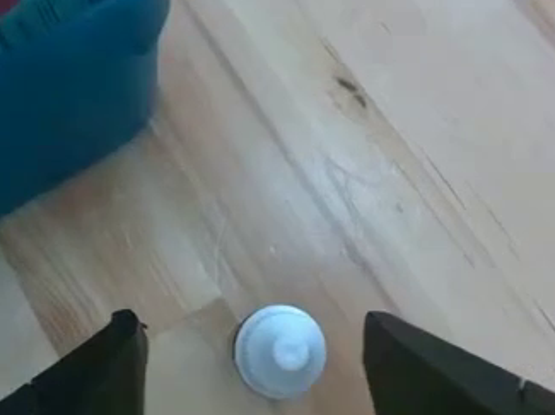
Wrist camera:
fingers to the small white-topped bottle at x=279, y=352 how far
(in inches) 0.3 in.
